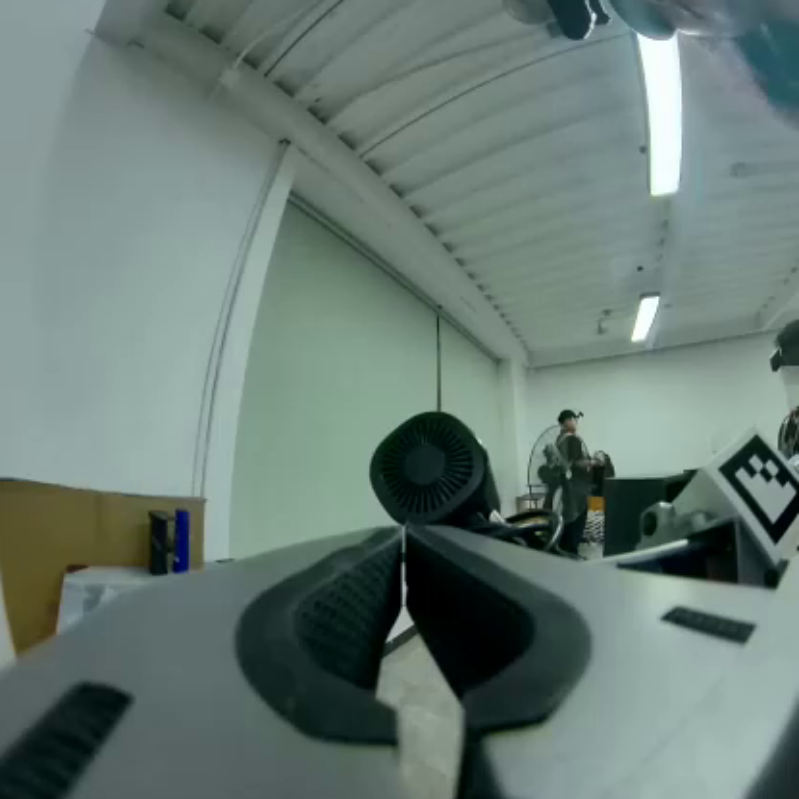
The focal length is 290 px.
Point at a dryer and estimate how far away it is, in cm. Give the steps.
Pixel: (434, 470)
Endpoints: (379, 504), (473, 435)
Span in the image = sqrt((473 - 379)^2 + (504 - 435)^2) = 117 px
Physical span: about 6.8 cm
Depth = focal length * physical span / span in the image = 290 * 6.8 / 117 = 16.9 cm
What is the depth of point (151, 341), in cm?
71.9
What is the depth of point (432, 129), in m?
1.318
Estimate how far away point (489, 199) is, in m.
1.781
